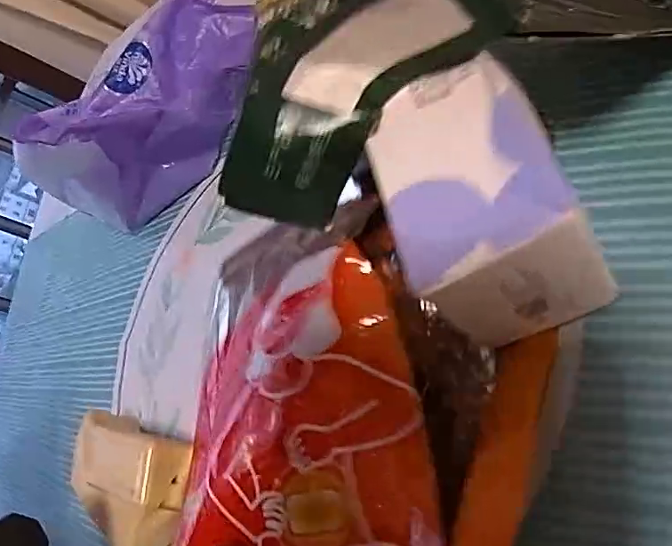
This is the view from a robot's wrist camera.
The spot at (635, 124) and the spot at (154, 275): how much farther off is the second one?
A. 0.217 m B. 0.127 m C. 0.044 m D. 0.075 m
B. 0.127 m
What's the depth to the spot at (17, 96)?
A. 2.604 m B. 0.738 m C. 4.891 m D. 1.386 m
B. 0.738 m
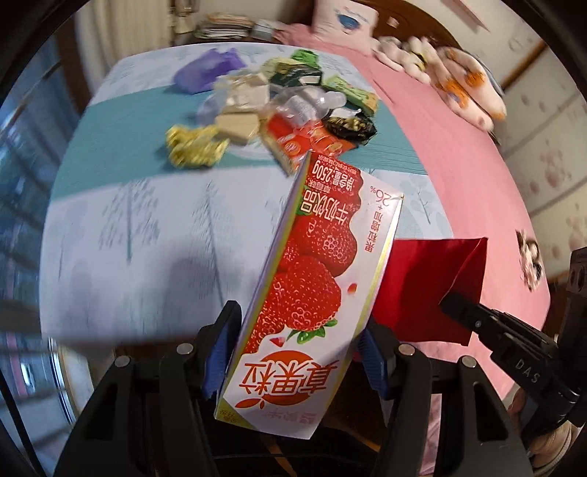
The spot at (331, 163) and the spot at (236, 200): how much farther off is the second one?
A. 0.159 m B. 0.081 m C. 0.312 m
A. 0.159 m
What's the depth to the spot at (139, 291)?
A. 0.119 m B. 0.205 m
B. 0.205 m
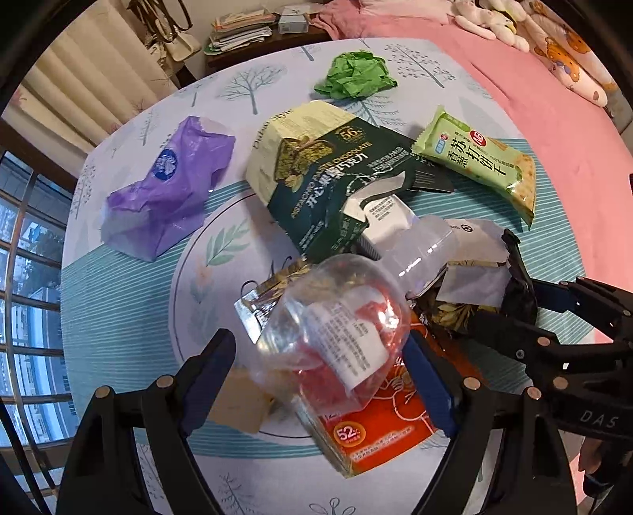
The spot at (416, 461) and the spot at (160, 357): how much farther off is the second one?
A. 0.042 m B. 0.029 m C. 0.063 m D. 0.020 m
A. 0.042 m
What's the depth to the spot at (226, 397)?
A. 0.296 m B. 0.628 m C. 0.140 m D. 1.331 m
C. 0.140 m
